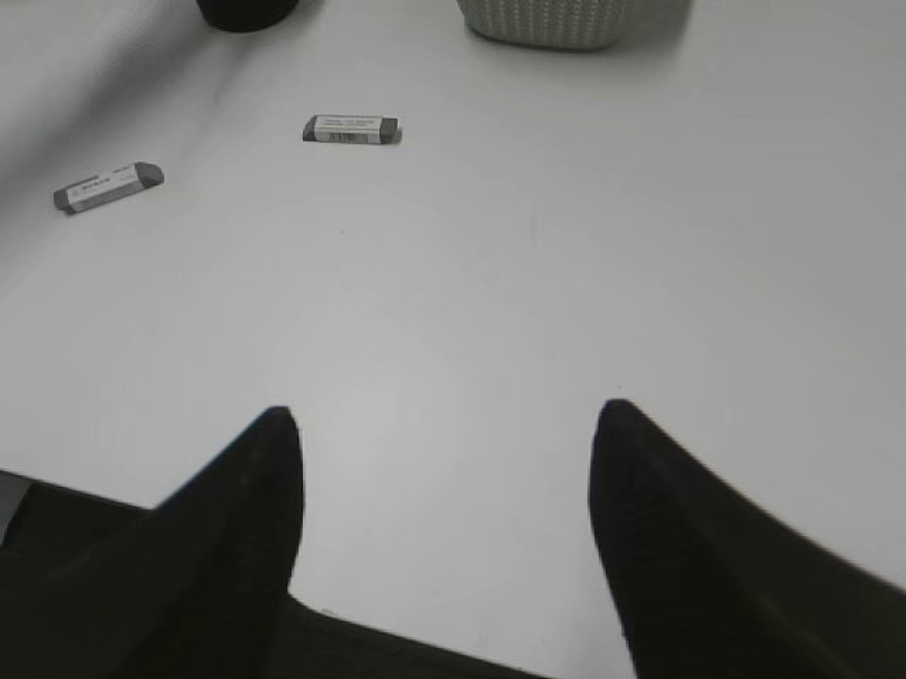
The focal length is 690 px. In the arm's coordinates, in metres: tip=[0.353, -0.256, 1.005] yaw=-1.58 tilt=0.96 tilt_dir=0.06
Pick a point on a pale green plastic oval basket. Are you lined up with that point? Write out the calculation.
Pale green plastic oval basket: at (558, 24)
Going straight down, the gripper lands at: (490, 621)
Offset right in the picture: about 0.062 m
Offset up in the picture: about 0.366 m
Picture right, in the arm's axes = (cos(yaw), sin(yaw)) = (cos(-1.58), sin(-1.58)) = (-0.009, -1.000)
Picture up, in the arm's axes = (-sin(yaw), cos(yaw)) = (1.000, -0.009)
Move = offset right * picture right + offset up * picture up = 0.062 * (-0.009, -1.000) + 0.366 * (1.000, -0.009) = (0.365, -0.065) m
New position = tip + move = (0.353, -0.256) + (0.365, -0.065) = (0.718, -0.321) m
Distance to move = sqrt(0.365^2 + (-0.065)^2) = 0.371 m
Lined up (within 0.02 m)? 0.371 >= 0.02, so no
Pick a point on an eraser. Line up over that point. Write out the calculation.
Eraser: at (128, 180)
Going straight down, the gripper lands at: (490, 621)
Offset right in the picture: about -0.217 m
Offset up in the picture: about 0.260 m
Picture right, in the arm's axes = (cos(yaw), sin(yaw)) = (cos(-1.58), sin(-1.58)) = (-0.009, -1.000)
Picture up, in the arm's axes = (-sin(yaw), cos(yaw)) = (1.000, -0.009)
Move = offset right * picture right + offset up * picture up = -0.217 * (-0.009, -1.000) + 0.260 * (1.000, -0.009) = (0.262, 0.215) m
New position = tip + move = (0.353, -0.256) + (0.262, 0.215) = (0.615, -0.041) m
Distance to move = sqrt(0.262^2 + 0.215^2) = 0.339 m
Lined up to begin with (within 0.02 m)? 0.339 >= 0.02, so no
